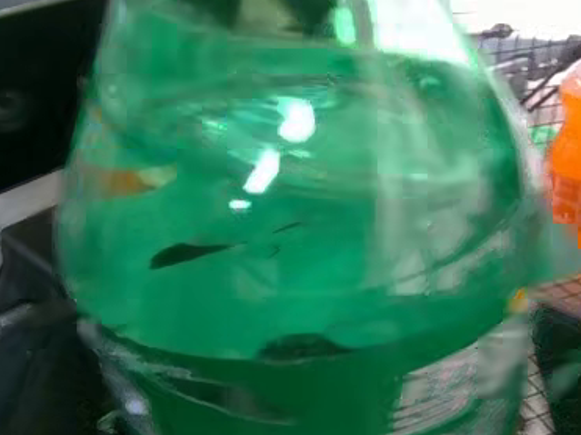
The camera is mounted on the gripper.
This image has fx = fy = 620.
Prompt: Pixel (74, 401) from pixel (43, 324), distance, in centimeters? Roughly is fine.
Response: About 1 cm

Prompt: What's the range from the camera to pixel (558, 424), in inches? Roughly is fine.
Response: About 3 in

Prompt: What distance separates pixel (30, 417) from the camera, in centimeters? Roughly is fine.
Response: About 6 cm

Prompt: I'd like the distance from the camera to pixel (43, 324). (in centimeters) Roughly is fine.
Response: About 7 cm

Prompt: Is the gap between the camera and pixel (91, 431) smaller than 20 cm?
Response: Yes

